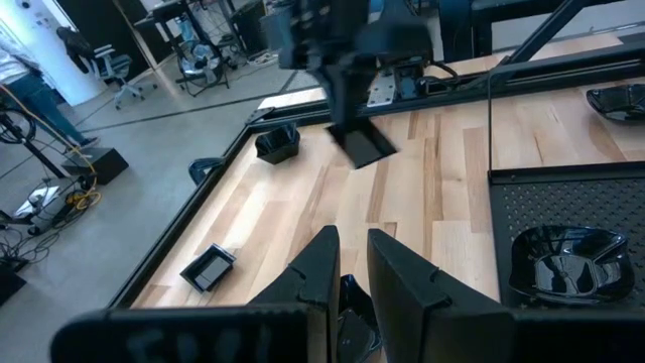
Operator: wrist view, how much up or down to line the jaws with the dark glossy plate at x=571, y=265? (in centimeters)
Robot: 12.3 down
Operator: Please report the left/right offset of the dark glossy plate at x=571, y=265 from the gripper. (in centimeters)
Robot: 22.4 right
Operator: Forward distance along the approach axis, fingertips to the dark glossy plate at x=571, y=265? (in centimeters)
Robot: 16.7
